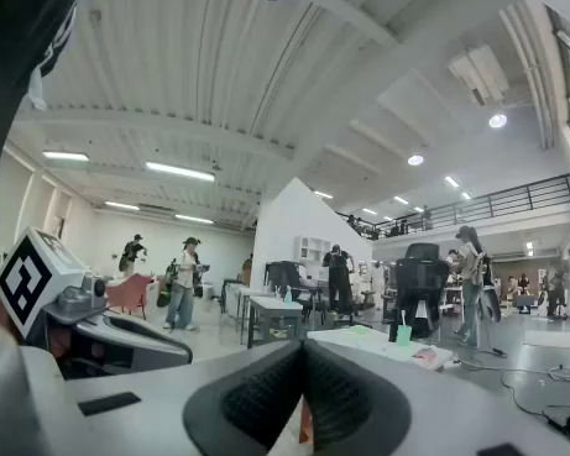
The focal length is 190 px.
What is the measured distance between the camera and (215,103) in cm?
210.4

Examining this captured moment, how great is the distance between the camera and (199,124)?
7.934 ft

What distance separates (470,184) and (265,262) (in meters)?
7.582

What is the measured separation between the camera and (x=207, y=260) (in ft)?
20.372

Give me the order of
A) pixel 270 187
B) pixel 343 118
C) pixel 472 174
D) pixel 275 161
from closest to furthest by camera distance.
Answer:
pixel 343 118, pixel 275 161, pixel 270 187, pixel 472 174

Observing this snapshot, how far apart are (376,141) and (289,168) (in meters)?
5.359

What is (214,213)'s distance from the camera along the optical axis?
5794 mm

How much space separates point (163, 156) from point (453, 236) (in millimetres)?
8236

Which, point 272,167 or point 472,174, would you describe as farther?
point 472,174

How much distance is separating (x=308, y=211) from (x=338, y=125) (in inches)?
138.16

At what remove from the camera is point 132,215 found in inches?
217.53

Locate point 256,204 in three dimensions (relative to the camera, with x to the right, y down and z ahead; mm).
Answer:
(-714, -592, 4722)

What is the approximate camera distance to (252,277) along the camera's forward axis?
3.947m

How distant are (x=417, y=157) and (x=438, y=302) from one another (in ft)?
19.906

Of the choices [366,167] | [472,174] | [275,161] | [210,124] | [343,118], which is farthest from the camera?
[366,167]

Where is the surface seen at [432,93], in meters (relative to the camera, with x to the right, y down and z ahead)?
(4.017, -4.007, 3.876)

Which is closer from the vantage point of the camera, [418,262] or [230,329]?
[418,262]

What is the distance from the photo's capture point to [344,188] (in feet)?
31.097

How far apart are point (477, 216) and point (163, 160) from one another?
8995mm

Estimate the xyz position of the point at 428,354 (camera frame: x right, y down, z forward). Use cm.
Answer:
(55.7, 48.4, 51.0)

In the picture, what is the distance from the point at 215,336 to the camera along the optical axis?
9.399 feet

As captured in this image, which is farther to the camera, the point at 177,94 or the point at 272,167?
the point at 272,167

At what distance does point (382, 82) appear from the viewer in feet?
4.395
